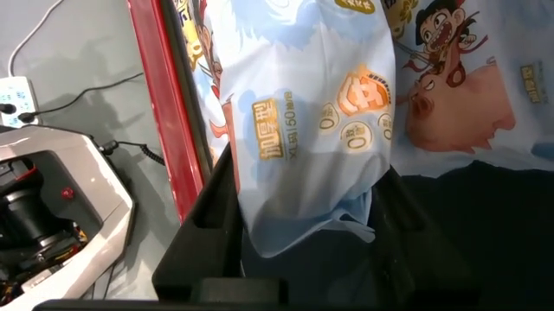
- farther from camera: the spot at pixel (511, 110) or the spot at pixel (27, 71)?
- the spot at pixel (27, 71)
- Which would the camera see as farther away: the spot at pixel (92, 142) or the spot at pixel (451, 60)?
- the spot at pixel (92, 142)
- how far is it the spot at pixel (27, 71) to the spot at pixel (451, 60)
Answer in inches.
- about 51.9 inches
